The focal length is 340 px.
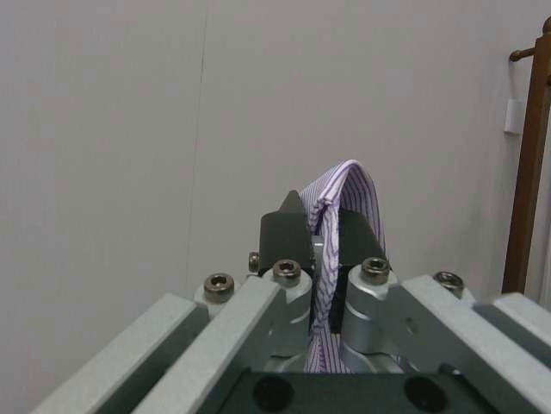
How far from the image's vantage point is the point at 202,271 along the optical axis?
0.520 meters

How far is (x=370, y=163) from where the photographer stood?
0.675 m

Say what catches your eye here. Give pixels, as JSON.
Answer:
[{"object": "striped cloth", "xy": [345, 185]}]
